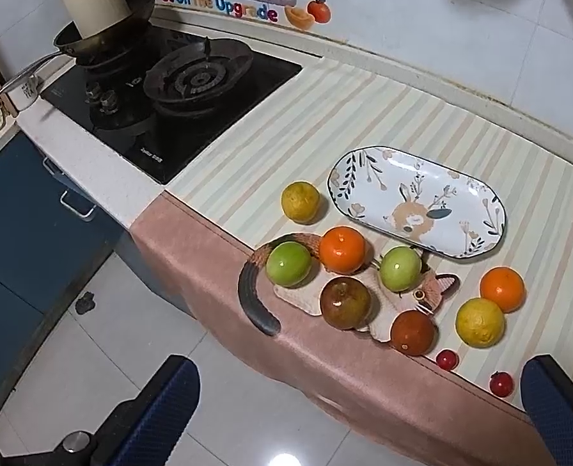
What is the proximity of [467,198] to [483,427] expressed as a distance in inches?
13.66

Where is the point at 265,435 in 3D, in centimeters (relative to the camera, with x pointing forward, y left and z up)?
(113.9, 8.8, -64.0)

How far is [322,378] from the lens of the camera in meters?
0.495

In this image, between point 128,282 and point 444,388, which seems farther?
point 128,282

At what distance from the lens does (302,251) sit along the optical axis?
51.8cm

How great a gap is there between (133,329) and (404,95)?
1.242m

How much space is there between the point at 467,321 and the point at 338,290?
16.3cm

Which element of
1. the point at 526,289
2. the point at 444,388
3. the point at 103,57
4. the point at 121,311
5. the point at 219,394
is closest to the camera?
the point at 444,388

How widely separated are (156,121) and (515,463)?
0.865 meters

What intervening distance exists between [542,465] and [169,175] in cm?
73.7

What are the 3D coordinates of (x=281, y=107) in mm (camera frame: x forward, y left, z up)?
(755, 15, 247)

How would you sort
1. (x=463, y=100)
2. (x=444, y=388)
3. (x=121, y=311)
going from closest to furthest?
(x=444, y=388) < (x=463, y=100) < (x=121, y=311)

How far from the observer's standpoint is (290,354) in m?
0.506

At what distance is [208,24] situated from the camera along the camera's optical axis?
1.005 metres

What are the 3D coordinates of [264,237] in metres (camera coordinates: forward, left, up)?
(0.593, 0.033, -0.007)

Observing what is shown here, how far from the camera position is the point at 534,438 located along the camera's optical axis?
1.215 ft

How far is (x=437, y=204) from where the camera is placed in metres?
0.575

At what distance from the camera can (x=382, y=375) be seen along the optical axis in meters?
0.456

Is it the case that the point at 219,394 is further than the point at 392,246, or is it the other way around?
the point at 219,394

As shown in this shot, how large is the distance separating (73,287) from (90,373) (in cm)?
36.3

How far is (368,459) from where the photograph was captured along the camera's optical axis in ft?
3.443

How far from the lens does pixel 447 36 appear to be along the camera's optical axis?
0.614 meters

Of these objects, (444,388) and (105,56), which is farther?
(105,56)
